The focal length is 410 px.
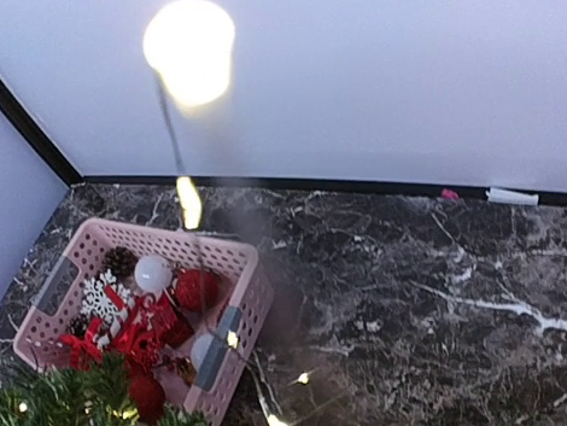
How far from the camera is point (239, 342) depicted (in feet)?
1.280

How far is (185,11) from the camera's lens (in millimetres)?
417

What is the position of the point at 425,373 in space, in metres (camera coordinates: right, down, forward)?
(0.130, 0.148, 0.345)

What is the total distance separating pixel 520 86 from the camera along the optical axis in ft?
1.141

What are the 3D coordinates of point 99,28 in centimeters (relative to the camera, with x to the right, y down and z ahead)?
(-24.4, -24.3, 47.3)

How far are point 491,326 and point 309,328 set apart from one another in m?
0.184

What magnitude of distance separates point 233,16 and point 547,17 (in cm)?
31.1

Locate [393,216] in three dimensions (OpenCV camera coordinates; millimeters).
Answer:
(128, 4, 468)

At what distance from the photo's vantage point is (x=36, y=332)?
1.492ft

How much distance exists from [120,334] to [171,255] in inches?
4.85

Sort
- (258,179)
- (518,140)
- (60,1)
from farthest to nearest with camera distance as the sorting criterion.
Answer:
(258,179), (60,1), (518,140)

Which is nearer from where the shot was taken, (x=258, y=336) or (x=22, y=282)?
(x=258, y=336)

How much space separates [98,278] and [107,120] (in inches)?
10.36

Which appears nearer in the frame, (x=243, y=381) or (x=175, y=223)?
(x=243, y=381)

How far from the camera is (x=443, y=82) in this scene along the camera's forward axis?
38.3cm

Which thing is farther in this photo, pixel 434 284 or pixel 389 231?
pixel 389 231

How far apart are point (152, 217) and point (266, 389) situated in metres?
0.336

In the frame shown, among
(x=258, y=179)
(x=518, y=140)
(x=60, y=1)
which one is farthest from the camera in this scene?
(x=258, y=179)

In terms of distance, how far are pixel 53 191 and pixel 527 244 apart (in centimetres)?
86.0

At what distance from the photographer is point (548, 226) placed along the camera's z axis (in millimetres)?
387

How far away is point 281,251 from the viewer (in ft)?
1.609

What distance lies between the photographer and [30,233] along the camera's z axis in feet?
2.441

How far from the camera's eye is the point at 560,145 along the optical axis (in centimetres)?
37.7
